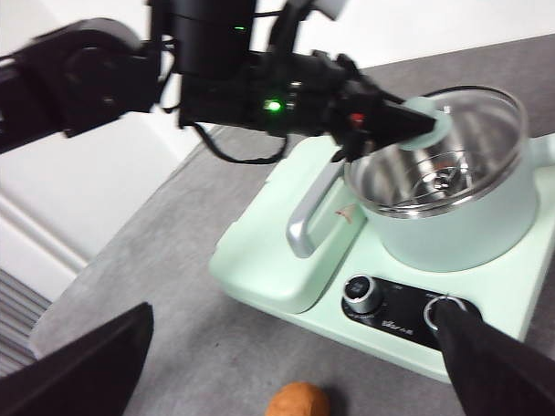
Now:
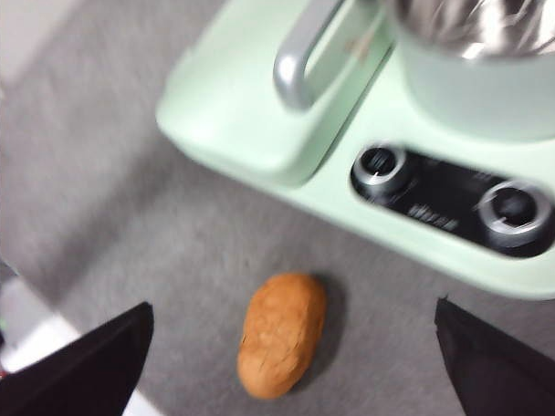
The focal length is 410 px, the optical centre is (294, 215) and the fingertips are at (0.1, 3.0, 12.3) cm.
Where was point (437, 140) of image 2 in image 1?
[400, 271]
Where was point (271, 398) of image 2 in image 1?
out of view
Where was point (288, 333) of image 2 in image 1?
out of view
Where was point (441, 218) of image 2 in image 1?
[403, 327]
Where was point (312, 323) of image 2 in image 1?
out of view
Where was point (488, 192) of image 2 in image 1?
[431, 302]
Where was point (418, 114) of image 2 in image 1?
[387, 254]
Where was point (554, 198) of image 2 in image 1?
[479, 306]
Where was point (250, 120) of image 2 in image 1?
[272, 264]
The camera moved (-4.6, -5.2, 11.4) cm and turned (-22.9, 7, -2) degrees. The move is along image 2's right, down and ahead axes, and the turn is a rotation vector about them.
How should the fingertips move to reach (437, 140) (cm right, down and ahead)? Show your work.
In image 1: (400, 271)
Lens distortion: small
With the camera's turn undone = (400, 271) rotated by (22.9, -7, 2) degrees = (350, 108)
Disparity in x = 350 - 437 = -87 px
Pixels from centre = 350 - 294 = 56 px
Depth = (focal length * move right - pixels from centre * move ahead) / disparity = (410 * (-4.6) - 56 * 11.4) / (-87) = (-1886 - 638.4) / (-87) = -2524.4 / (-87) = 29.0 cm
Right of the camera = (x - centre x) * depth / focal length = (437 - 294) * 29.0 / 410 = 10.1 cm
Down from the camera = (y - centre y) * depth / focal length = (140 - 215) * 29.0 / 410 = -5.3 cm
From the fingertips = (right, down, depth) - fingertips = (10.1, -5.3, 29.0) - (0.1, 3.0, 12.3) = (10.0, -8.3, 16.7) cm
Between the fingers? no
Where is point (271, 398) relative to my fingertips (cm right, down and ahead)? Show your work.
In image 1: out of view, so can't triangulate
Depth by eye ≈ 28.9 cm
Right of the camera = (x - centre x) * depth / focal length = (271 - 294) * 28.9 / 410 = -1.6 cm
Down from the camera = (y - centre y) * depth / focal length = (398 - 215) * 28.9 / 410 = 12.9 cm
From the fingertips = (right, down, depth) - fingertips = (-1.6, 12.9, 28.9) - (0.1, 3.0, 12.3) = (-1.7, 9.9, 16.6) cm
Between the fingers? no
